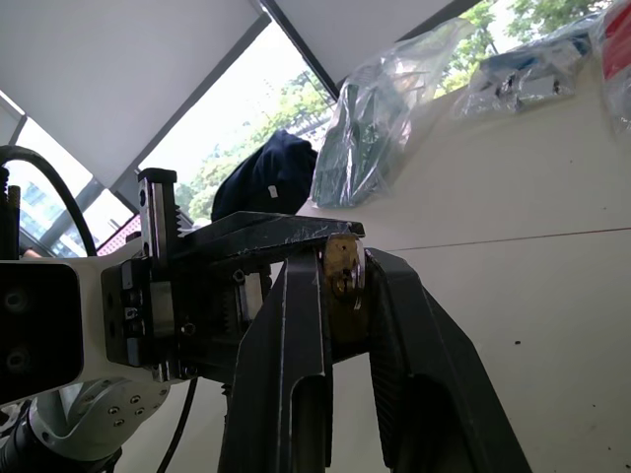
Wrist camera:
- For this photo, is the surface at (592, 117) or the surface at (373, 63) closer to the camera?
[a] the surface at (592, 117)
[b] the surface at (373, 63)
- [a] the surface at (592, 117)
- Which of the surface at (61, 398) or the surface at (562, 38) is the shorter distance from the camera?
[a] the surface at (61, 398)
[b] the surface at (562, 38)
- [a] the surface at (61, 398)
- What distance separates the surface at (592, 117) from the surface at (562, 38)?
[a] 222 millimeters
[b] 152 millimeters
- [b] 152 millimeters
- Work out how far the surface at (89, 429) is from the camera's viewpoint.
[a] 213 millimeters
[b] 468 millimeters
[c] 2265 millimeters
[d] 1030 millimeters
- [a] 213 millimeters
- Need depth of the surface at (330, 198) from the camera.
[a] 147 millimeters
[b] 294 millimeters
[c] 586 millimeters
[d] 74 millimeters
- [c] 586 millimeters
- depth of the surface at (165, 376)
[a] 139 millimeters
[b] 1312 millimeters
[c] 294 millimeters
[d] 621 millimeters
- [a] 139 millimeters
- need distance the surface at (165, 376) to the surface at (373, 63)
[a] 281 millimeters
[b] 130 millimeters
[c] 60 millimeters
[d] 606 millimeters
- [d] 606 millimeters
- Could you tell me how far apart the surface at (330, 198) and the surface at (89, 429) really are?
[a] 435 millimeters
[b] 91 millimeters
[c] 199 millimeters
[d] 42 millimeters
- [a] 435 millimeters
